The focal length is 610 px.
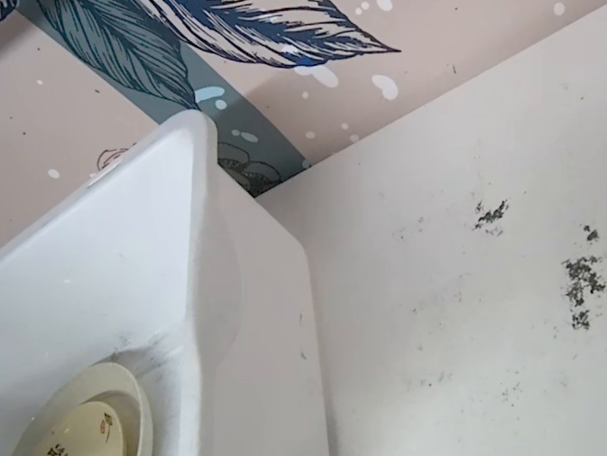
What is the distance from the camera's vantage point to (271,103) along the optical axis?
0.578m

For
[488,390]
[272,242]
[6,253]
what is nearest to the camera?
[488,390]

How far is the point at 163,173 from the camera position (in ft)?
1.624

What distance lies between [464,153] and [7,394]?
492 millimetres

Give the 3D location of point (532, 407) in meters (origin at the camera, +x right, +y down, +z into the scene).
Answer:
(0.137, 0.101, 0.344)

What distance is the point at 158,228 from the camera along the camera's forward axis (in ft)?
1.750

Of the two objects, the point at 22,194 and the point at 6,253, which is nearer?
the point at 6,253

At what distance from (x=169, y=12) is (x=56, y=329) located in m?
0.286

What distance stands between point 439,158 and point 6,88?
37.7cm

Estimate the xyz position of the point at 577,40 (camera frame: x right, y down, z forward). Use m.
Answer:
(0.218, -0.140, 0.447)

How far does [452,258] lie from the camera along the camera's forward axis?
43.5cm

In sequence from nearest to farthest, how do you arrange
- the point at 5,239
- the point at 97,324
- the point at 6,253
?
the point at 6,253, the point at 97,324, the point at 5,239

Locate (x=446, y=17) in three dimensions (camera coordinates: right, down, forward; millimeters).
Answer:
(121, -165, 494)

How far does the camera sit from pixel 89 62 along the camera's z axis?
0.563m

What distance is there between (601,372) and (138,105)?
17.78 inches

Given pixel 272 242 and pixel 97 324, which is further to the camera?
pixel 97 324

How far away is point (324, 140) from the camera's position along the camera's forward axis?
604 millimetres

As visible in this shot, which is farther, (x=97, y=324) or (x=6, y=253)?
(x=97, y=324)

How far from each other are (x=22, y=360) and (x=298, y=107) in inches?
13.38

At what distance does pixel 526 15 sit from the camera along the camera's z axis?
48.3 centimetres

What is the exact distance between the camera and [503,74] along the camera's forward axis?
0.484 m

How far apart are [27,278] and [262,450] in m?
0.295

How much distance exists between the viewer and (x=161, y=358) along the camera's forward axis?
59.9 cm
